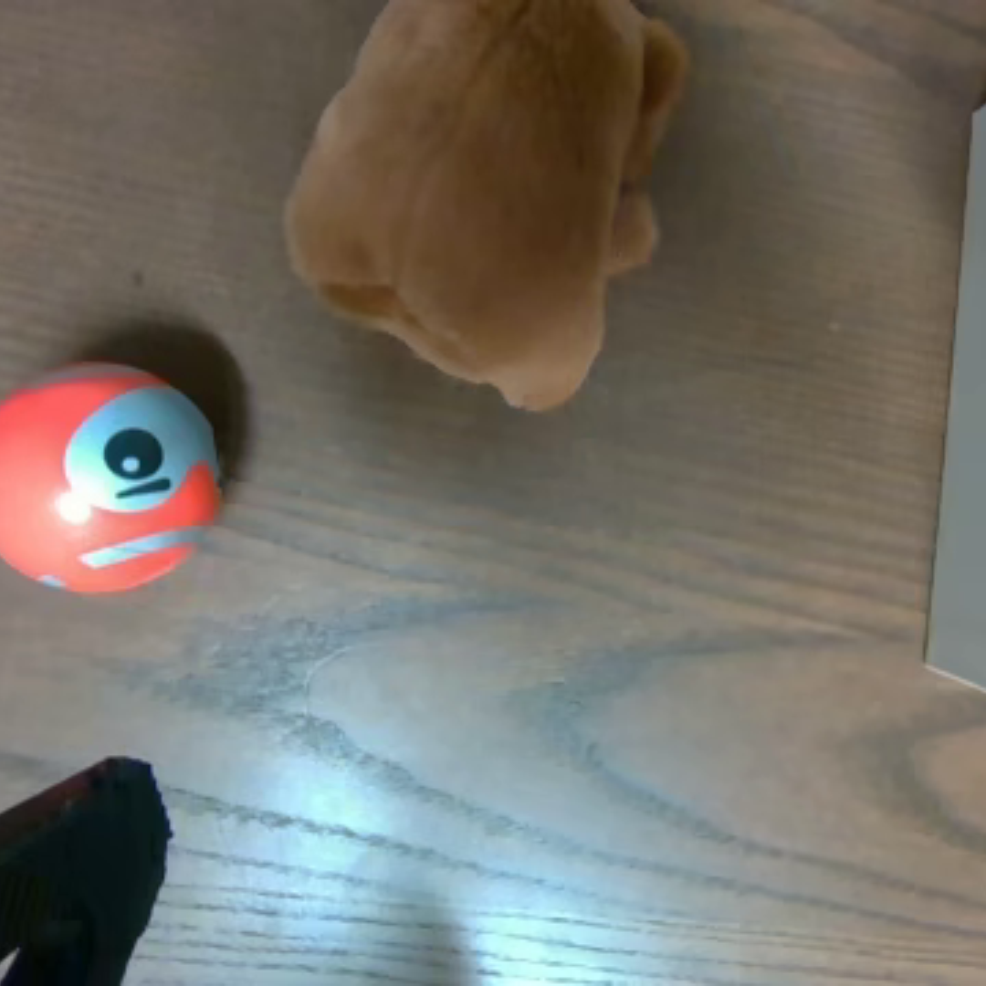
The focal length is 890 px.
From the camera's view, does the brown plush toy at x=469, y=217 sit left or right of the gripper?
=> Left.
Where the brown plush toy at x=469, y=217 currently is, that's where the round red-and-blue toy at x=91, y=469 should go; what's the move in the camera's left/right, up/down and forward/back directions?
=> Right by 3.5 inches; up by 2.2 inches; back by 0.2 inches.
